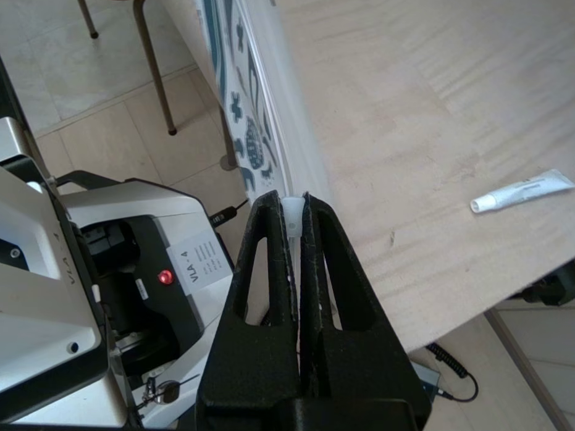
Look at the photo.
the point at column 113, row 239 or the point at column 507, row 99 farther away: The point at column 113, row 239.
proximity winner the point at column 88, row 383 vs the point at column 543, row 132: The point at column 543, row 132.
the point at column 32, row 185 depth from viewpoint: 41.5 cm.
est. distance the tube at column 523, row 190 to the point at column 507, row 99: 7.4 cm.
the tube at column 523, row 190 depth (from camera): 27.3 cm.
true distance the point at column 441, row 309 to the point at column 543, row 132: 15.1 cm.
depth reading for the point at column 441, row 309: 25.9 cm.
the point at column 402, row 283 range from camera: 26.3 cm.
